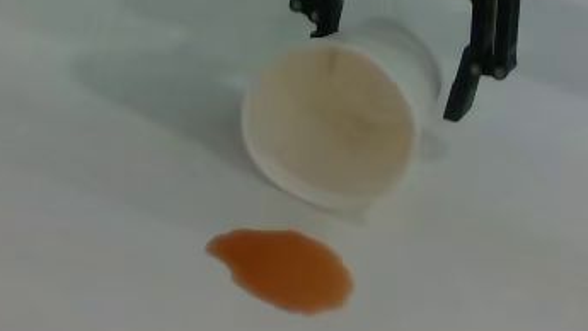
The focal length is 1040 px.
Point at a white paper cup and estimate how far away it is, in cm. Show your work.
Location: (338, 113)
Opposite edges: (266, 175), (428, 53)
Size in the image = √((428 − 266)² + (175 − 53)²) = 203 px
Actual size ≈ 8.7 cm
Distance = focal length × actual size / size in the image = 1040 × 8.7 / 203 = 44.6 cm
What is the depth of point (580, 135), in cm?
51.3
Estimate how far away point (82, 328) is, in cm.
33.9
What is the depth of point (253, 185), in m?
0.424
